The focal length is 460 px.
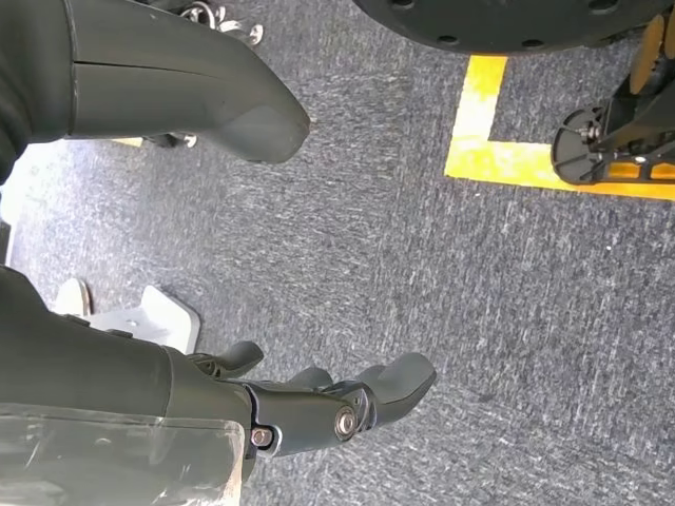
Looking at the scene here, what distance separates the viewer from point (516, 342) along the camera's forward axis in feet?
2.147

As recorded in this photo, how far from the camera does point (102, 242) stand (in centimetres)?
157.3

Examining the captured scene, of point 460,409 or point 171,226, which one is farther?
point 171,226

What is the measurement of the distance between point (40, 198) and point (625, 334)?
2.350m

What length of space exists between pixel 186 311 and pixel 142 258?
1.112 feet

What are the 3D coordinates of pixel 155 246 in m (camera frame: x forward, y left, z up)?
(1.325, 0.545, 0.021)

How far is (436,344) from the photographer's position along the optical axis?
28.79 inches

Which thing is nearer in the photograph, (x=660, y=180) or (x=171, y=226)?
(x=660, y=180)

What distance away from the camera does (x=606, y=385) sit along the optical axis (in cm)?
58.2

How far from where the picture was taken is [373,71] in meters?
0.845

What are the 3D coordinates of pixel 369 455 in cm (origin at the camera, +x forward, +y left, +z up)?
(79.5, -5.5, -35.7)

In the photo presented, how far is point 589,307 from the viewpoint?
0.601 m

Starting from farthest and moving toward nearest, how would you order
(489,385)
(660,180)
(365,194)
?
(365,194), (489,385), (660,180)

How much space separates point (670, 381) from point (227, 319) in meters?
0.845

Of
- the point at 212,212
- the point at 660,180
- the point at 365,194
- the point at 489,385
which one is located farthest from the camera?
the point at 212,212

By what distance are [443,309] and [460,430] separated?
18.4cm

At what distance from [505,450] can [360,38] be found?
74.8 cm

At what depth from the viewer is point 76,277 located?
1.718 m

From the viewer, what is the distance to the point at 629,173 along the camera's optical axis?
1.871 feet

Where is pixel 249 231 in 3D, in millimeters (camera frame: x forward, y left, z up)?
(1048, 206, 50)

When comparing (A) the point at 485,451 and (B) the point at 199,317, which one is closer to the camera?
(A) the point at 485,451

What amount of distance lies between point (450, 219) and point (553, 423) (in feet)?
1.052

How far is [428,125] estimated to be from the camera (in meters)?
0.766
